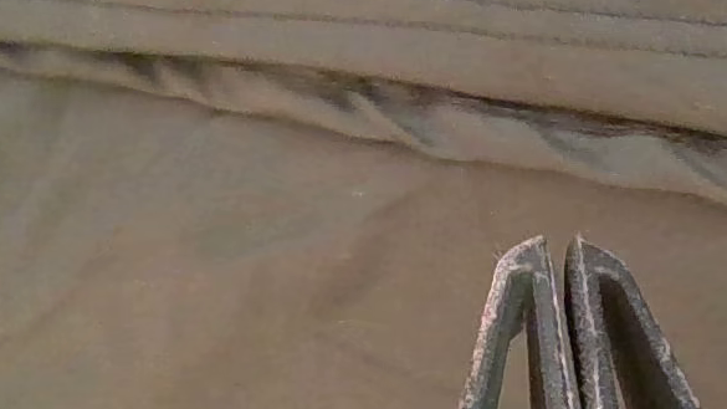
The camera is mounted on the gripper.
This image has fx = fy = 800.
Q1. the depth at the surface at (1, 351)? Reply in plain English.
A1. It's roughly 273 millimetres from the lens.

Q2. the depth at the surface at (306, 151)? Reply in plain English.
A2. It's roughly 229 millimetres from the lens.

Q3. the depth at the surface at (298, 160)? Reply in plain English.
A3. It's roughly 229 millimetres from the lens.

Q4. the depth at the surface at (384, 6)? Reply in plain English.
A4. It's roughly 204 millimetres from the lens.

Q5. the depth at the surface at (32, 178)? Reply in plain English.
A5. It's roughly 271 millimetres from the lens.

